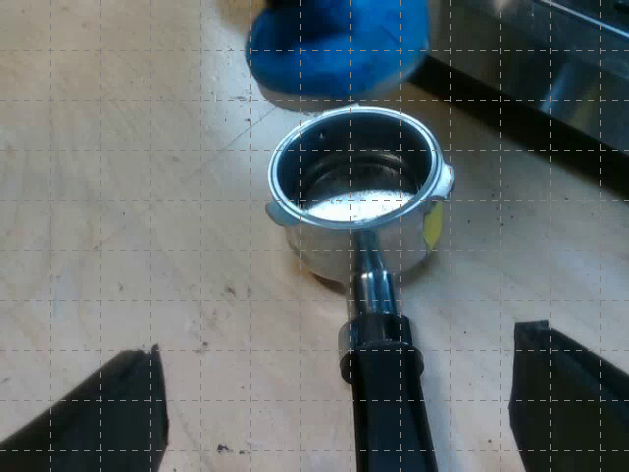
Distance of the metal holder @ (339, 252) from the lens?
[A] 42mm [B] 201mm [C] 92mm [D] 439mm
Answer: [B] 201mm
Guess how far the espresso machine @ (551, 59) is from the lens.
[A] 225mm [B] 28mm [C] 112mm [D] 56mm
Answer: [A] 225mm
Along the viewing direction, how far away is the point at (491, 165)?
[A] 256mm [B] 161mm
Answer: [A] 256mm
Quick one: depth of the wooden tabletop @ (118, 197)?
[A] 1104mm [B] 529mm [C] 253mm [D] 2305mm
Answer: [C] 253mm
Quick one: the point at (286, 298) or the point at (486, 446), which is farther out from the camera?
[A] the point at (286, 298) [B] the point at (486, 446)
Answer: [A] the point at (286, 298)
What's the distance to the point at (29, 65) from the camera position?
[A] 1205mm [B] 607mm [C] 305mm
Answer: [C] 305mm
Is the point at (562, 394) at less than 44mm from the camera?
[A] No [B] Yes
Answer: [A] No
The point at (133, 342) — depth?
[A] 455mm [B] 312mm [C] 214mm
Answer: [C] 214mm
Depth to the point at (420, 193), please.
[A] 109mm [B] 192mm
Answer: [B] 192mm
